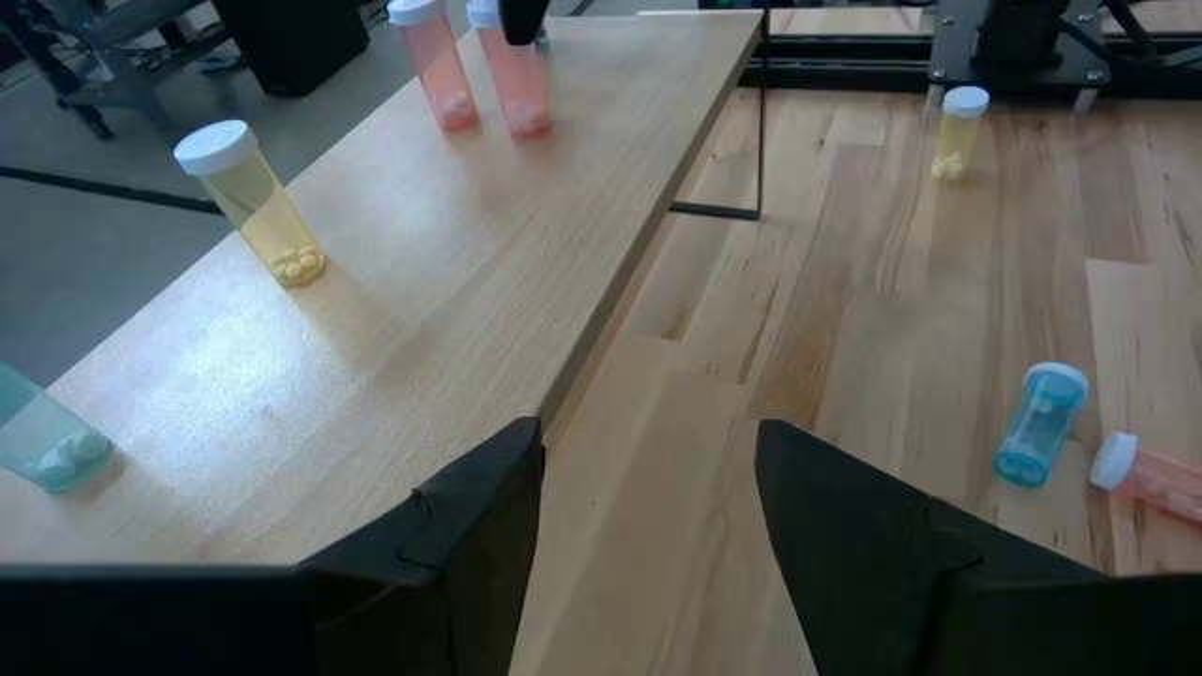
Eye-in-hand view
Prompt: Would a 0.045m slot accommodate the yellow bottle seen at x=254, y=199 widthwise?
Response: yes

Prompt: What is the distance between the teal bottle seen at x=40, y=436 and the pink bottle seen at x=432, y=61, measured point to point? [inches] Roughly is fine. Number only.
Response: 9

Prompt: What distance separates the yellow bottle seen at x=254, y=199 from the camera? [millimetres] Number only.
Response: 227

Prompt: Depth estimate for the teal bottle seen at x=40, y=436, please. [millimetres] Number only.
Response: 188

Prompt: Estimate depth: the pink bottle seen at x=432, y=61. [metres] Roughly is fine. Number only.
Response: 0.30

